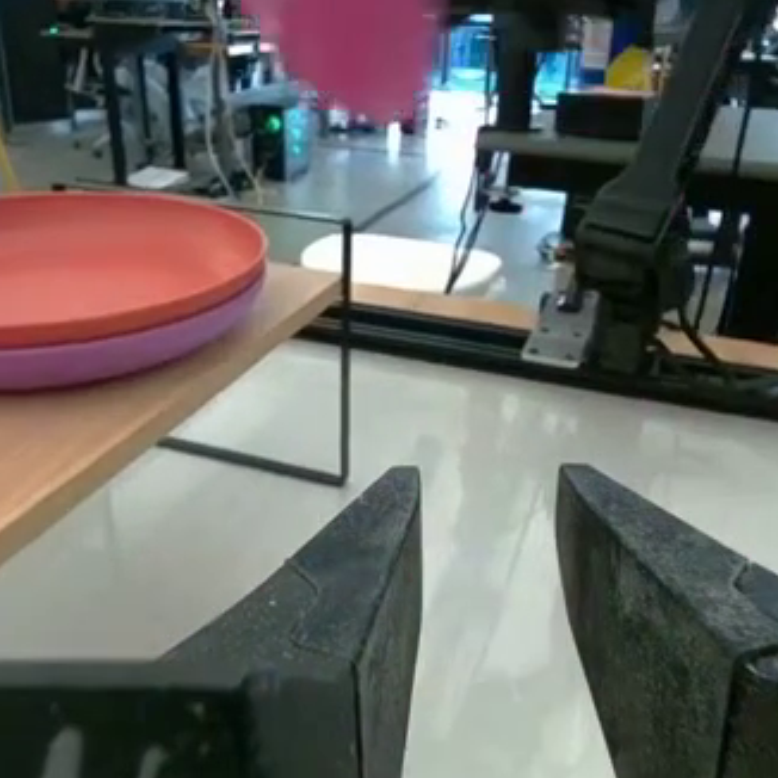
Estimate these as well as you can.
Q1. If the photo were rotated a quarter turn counterclockwise, would the large purple plate @ (68,361) end up nearer the top or bottom?
A1. bottom

Q2. If this photo were flipped top to bottom, which half would the part of the large purple plate @ (68,361) appear in, right or left?
A2. left

Q3. Would the left arm have the shorter reach to the large round red plate @ (34,266), if arms stood at the photo's left and right edges?
A3. yes

